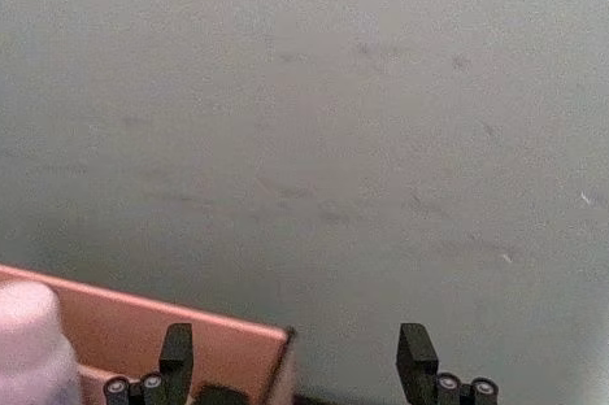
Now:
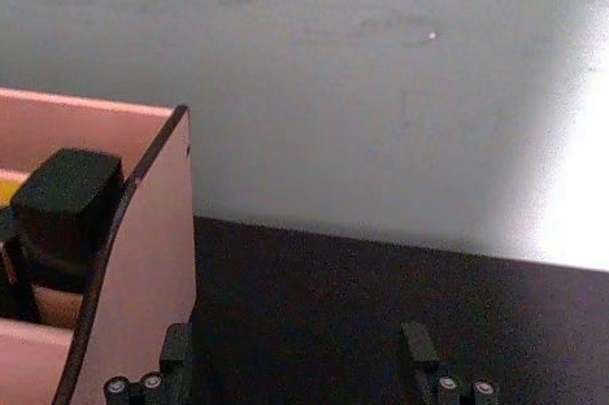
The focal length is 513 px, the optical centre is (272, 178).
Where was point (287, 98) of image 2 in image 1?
[373, 297]
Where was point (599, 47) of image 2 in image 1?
out of view
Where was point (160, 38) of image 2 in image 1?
[266, 241]
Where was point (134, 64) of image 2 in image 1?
[241, 259]
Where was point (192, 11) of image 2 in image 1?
[295, 223]
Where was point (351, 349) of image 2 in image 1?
out of view
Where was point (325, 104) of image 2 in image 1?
[407, 305]
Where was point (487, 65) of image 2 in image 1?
[559, 285]
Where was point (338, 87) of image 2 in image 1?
[419, 292]
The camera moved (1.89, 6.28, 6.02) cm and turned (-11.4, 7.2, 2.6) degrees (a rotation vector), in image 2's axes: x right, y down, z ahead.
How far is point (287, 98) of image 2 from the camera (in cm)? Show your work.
Match in image 1: (373, 297)
Lens distortion: small
Corrected for the turn = (373, 297) rotated by (11.4, -7.2, -2.6) degrees = (308, 189)
Disparity in y = 189 − 98 = 91 px
Pixels from centre = 189 − 178 = 11 px
Depth = (focal length × move down − pixels from centre × move ahead) ÷ disparity = (513 × 6.28 − 11 × 6.02) ÷ 91 = (3221.64 − 66.22) ÷ 91 = 3155.42 ÷ 91 = 34.7 cm
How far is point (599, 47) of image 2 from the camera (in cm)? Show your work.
Match in image 1: out of view, so can't triangulate
Estimated depth ≈ 30.0 cm
